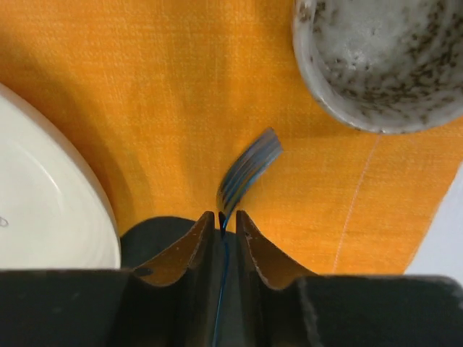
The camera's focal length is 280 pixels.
State whether the gripper appears to the left or right of the thin blue fork at (x=249, y=170) in the photo.
Left
As the picture shows it, must the speckled grey ceramic cup at (x=383, y=58) be moved right or left so that it lines up with the unmoving gripper?
Left
